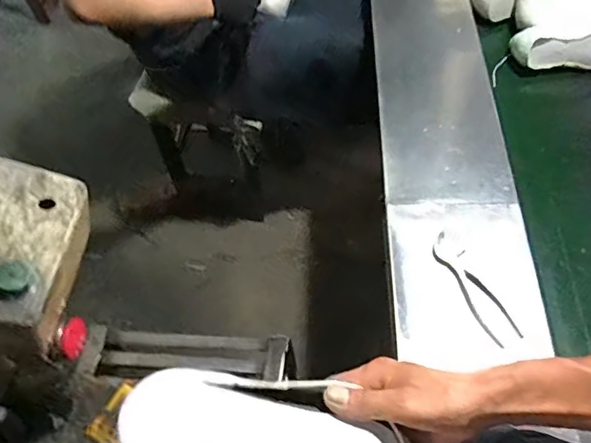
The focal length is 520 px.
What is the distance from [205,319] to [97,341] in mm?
387

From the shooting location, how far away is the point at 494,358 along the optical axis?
699mm

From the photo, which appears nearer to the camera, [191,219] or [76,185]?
[76,185]

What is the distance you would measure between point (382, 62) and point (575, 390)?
752 mm

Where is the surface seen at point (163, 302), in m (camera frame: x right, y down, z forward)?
(-0.375, 0.237, 1.546)

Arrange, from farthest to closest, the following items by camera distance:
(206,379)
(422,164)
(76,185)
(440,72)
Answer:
(440,72) → (422,164) → (76,185) → (206,379)

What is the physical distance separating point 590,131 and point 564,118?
2.41 inches

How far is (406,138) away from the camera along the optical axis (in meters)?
0.91

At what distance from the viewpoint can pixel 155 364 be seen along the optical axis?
117.3 centimetres

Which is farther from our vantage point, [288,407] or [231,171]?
[231,171]

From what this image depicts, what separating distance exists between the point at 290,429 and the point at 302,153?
3.649ft

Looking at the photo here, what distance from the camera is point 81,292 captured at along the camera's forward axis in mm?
1515

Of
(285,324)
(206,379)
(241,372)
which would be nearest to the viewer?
(206,379)

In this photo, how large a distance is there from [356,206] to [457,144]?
656 millimetres

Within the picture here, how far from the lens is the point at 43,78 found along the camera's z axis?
2.31 metres

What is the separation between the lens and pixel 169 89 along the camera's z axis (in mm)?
1291

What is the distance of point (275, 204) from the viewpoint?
164.4 centimetres

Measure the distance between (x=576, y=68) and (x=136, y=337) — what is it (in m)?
1.14

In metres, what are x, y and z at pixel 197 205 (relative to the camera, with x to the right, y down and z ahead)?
(-0.300, -0.046, 1.670)

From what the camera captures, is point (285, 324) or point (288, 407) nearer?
point (288, 407)

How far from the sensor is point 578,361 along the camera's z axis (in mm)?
390

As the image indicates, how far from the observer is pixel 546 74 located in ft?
3.44

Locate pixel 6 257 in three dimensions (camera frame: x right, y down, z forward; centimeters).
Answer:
(-37.7, 4.9, 73.3)
